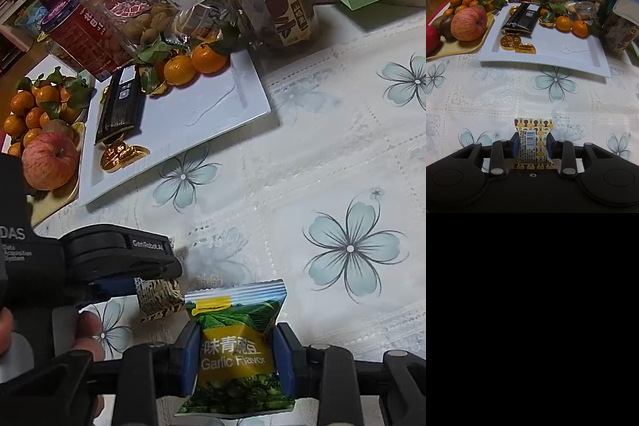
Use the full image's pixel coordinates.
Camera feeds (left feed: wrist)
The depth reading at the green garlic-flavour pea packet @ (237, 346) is 13.2 cm.
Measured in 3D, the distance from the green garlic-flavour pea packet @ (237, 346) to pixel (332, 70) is 30.2 cm.
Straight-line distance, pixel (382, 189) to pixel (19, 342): 26.6 cm.
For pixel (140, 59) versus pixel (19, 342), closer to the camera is pixel (19, 342).
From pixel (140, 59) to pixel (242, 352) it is 41.2 cm.
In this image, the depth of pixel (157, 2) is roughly 51.9 cm.
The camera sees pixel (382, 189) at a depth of 25.7 cm.
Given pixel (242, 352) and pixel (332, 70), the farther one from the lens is pixel (332, 70).
